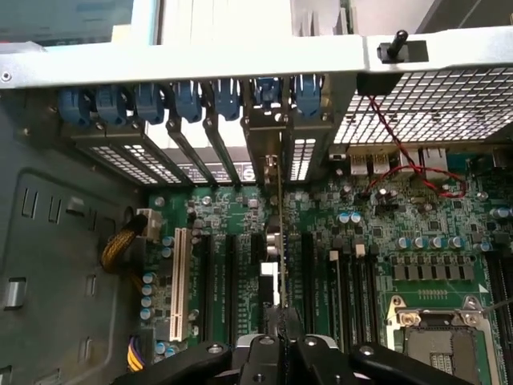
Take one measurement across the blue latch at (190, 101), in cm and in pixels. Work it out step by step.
True size ≈ 1.2 cm
Opposite edges: (176, 103), (200, 100)
Size in pixels = √((200 - 176)² + (103 - 100)²) = 24 px
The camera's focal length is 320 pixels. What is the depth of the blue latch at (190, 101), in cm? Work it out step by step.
Distance = focal length · true size / size in pixels = 320 · 1.2 / 24 = 16.0 cm
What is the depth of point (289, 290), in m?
0.250
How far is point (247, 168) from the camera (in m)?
0.233
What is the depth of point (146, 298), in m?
0.248
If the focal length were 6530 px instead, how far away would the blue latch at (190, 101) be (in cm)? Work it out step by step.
Distance = focal length · true size / size in pixels = 6530 · 1.2 / 24 = 326.5 cm
